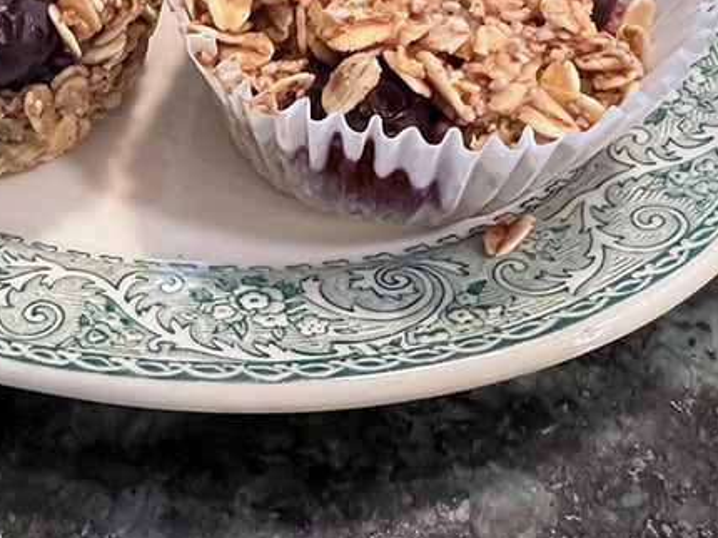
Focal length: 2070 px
Estimate the camera's range to the blueberry at 386,107. Round it.

28 cm.

Please tell me the depth of the surface at 176,216 as seen from the camera. Round it.

30 cm.

Give me the direct distance from the oatmeal cup at 434,2 to the white ceramic plate at 191,214. Round it.

5 cm.

Depth estimate for the white ceramic plate at 191,214, please. Round it.

30 cm.

how far apart the surface at 176,216 and the blueberry at 386,107
Round it.

4 cm.

What's the camera's distance to the white paper cupcake liner at 409,156? Round it.

28 cm.

